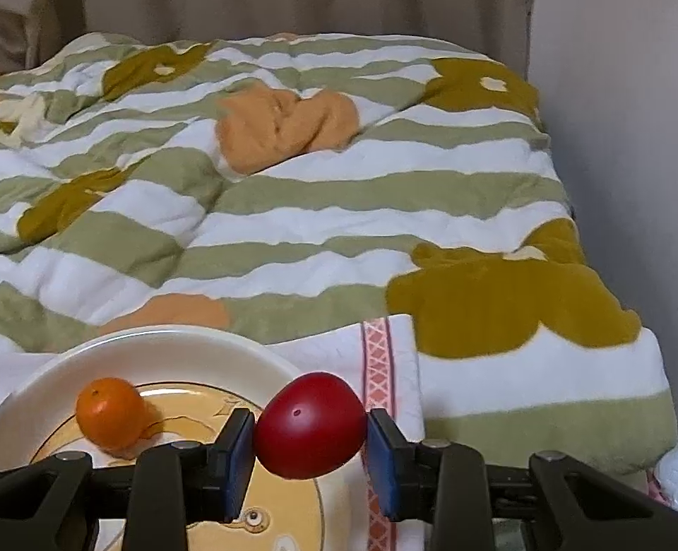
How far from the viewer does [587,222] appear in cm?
90.8

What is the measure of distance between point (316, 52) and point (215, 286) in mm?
668

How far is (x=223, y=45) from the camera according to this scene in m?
1.043

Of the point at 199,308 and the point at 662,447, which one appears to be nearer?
the point at 662,447

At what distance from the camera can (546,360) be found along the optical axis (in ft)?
1.264

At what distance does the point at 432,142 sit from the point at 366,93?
16.1 cm

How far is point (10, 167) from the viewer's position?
75.2 cm

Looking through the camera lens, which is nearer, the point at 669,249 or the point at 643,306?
the point at 669,249

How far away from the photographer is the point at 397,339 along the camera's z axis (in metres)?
0.309

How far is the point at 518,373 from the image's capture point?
387 mm

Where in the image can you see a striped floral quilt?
(229, 201)

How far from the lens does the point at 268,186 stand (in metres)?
0.723

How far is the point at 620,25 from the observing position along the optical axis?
0.685m

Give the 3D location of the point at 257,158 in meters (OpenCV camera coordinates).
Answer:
(-0.116, -0.169, 0.743)

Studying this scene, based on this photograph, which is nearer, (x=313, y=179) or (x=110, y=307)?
(x=110, y=307)

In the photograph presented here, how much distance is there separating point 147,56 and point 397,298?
887 mm

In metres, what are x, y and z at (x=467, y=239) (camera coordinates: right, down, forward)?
(0.153, -0.043, 0.616)

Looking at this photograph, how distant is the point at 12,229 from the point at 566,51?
102.1 cm
